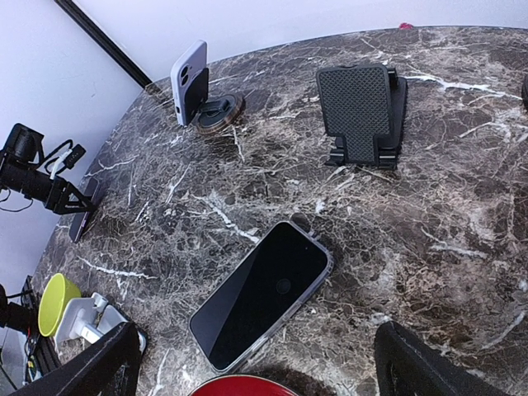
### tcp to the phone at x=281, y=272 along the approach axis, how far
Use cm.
Approx. 12.8 centimeters

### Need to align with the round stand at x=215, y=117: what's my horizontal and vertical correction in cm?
6.7 centimeters to the left, 1.6 centimeters up

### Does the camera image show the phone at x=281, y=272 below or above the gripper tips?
Above

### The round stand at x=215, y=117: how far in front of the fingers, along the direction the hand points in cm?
Approx. 38.6 centimeters

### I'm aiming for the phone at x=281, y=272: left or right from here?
Right

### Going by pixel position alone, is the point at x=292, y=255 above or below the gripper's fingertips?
Above

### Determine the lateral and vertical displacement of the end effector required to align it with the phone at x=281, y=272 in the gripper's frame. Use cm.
2.1 centimeters to the right, 7.5 centimeters down

